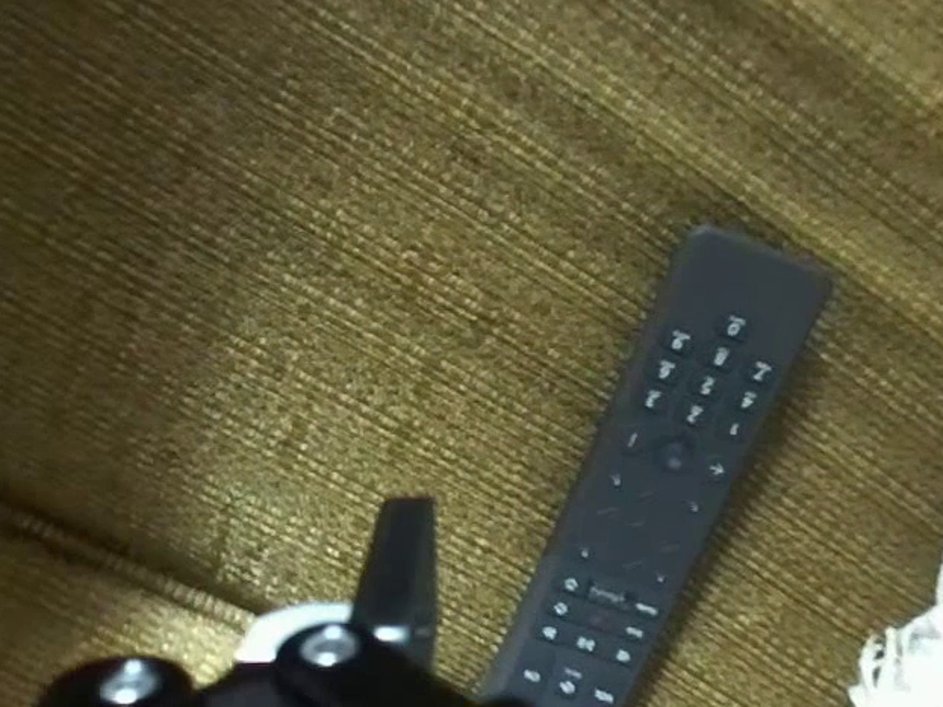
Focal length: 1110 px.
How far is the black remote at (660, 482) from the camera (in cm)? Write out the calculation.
Actual size ≈ 4.7 cm
Edges: (589, 449), (726, 513)
Apparent size = √((726 - 589)² + (513 - 449)²) = 151 px
Depth = focal length · actual size / apparent size = 1110 · 4.7 / 151 = 34.5 cm
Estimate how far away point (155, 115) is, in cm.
31.1
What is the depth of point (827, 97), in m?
0.326
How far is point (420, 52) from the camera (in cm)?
31.2
